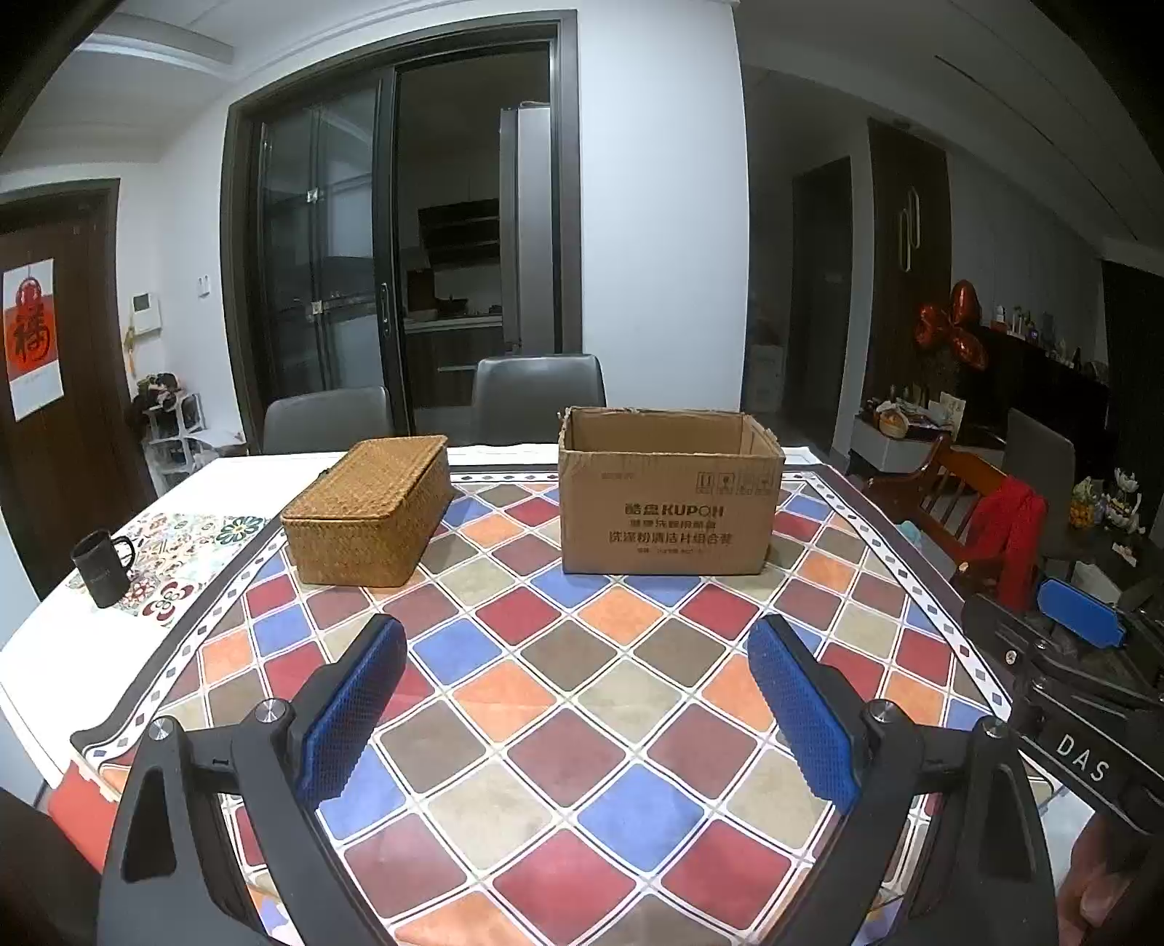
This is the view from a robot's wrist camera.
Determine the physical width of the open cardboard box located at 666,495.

23.0 centimeters

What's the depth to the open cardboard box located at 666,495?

44.5 centimeters

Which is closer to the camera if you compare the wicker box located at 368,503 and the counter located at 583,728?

the counter

